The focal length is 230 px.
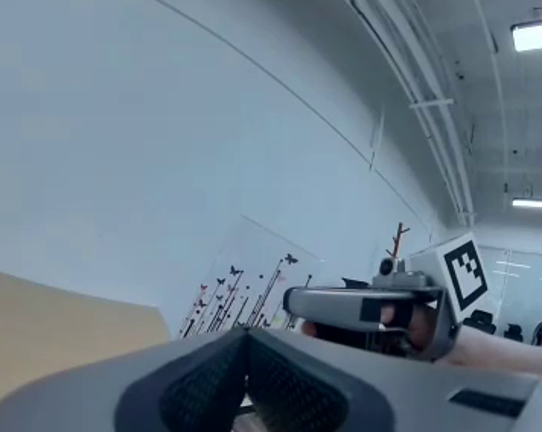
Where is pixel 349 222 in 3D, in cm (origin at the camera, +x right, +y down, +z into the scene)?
(60.4, 5.3, 175.0)

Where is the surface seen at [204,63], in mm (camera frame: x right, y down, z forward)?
(-302, -740, 950)

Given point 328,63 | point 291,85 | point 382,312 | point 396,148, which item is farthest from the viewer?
point 396,148

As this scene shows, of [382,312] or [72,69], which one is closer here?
[382,312]

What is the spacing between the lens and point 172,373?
63 mm

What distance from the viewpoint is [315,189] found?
1.479 metres

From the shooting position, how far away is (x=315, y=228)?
4.944 feet

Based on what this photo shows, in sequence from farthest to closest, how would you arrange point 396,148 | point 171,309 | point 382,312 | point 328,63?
point 396,148, point 328,63, point 171,309, point 382,312

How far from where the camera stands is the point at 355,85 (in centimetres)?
174.2

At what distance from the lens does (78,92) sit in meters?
0.633

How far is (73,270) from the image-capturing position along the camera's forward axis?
68.5cm

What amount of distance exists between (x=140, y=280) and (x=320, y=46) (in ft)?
6.162

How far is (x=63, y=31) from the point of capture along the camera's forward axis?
537 millimetres

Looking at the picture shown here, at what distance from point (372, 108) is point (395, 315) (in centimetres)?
219.5

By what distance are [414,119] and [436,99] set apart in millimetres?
1154

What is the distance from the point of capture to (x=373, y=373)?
68 mm

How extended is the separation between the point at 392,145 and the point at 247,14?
1.806 m

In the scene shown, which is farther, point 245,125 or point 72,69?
point 245,125

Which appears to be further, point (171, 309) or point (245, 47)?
point (245, 47)

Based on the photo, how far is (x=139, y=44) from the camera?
0.751 m

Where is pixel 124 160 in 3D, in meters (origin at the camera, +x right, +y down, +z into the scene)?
(-0.575, -0.222, 0.782)

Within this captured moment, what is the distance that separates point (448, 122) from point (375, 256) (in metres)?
1.423

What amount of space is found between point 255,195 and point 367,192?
115.6 centimetres
